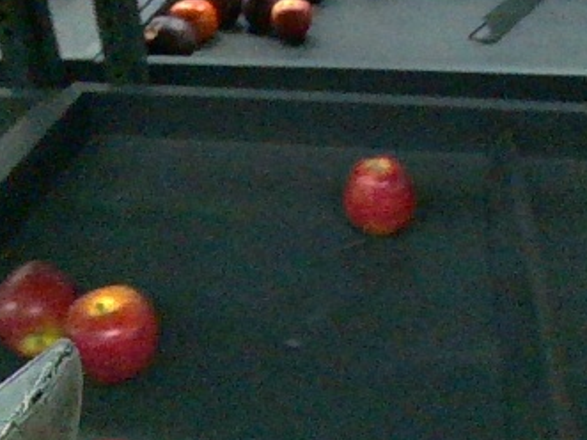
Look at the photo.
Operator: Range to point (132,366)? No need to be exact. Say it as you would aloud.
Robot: sixty-one centimetres
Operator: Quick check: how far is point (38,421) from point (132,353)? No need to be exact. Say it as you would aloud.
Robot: fifty-four centimetres
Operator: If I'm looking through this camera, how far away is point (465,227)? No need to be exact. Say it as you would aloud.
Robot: eighty centimetres
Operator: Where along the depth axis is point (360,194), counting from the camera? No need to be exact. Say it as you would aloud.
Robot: seventy-eight centimetres
